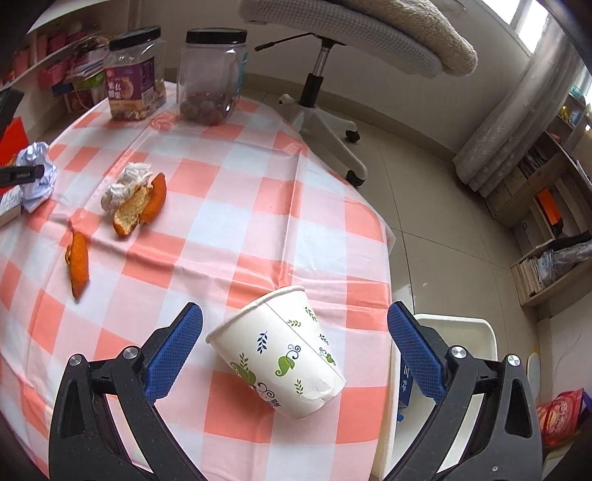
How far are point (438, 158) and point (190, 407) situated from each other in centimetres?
157.2

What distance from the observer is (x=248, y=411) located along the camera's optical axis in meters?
0.139

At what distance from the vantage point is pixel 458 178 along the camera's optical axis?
1.108 m

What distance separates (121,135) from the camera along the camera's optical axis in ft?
0.845

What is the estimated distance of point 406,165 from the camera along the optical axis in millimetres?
950

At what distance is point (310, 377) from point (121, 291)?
0.176m

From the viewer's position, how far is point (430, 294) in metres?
0.588

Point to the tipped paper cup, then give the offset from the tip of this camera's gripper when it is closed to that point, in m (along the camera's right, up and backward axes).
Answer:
[281,356], offset (-0.010, -0.032, 0.005)

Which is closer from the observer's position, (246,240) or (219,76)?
(246,240)

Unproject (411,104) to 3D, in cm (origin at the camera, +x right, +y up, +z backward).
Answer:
(63.2, 75.1, -96.3)

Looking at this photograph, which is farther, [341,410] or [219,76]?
[219,76]

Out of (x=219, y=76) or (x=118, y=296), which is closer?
(x=118, y=296)

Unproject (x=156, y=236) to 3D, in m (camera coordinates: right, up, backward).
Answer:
(-0.139, 0.005, -0.197)

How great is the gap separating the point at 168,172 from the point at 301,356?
25.2 centimetres

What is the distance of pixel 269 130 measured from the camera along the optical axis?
1.094 ft

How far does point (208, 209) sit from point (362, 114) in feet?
3.804

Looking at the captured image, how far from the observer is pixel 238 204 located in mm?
243

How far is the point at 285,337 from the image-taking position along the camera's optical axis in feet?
0.430
